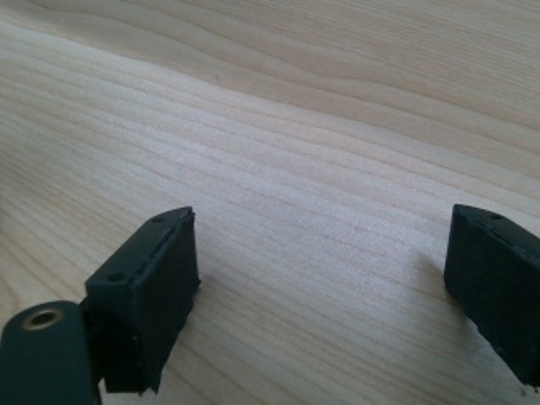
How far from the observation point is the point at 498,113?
136 mm

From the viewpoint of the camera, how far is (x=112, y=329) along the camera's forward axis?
0.064 meters

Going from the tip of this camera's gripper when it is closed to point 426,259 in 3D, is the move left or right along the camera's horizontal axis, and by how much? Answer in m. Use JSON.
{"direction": "right", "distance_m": 0.032}

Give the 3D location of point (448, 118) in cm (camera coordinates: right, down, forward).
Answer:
(6.8, -3.2, 13.5)

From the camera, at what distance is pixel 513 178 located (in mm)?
121

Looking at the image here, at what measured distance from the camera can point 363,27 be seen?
164 millimetres

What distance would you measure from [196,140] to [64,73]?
6.9 cm

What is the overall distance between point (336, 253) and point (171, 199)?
5.6 centimetres

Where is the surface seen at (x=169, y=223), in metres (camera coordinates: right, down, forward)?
(-0.022, 0.005, 0.084)

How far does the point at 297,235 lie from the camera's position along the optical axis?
0.114 meters

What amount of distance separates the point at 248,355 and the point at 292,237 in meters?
0.036

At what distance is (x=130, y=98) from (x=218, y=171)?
0.051 m

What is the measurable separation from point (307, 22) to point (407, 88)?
2.27 inches

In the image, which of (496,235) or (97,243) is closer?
(496,235)

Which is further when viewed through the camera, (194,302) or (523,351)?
(194,302)

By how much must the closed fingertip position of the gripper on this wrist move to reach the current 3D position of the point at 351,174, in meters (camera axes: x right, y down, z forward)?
(0.013, -0.016, 0.013)

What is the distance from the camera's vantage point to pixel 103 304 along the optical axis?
0.063 meters

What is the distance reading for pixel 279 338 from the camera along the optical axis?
0.324 ft

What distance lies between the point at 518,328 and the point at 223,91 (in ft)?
0.406

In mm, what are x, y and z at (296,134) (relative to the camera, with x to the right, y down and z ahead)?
(10, -25, 134)

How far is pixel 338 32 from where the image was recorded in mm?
163

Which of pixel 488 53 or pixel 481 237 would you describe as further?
pixel 488 53

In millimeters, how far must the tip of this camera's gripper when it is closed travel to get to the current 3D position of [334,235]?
6

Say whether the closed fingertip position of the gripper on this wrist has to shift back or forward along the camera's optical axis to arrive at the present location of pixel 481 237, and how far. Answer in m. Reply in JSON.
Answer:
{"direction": "back", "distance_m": 0.038}

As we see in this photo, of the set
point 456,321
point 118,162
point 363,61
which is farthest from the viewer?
point 363,61

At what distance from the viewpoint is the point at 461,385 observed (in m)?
0.090

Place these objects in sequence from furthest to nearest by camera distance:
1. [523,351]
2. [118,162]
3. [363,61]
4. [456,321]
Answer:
1. [363,61]
2. [118,162]
3. [456,321]
4. [523,351]
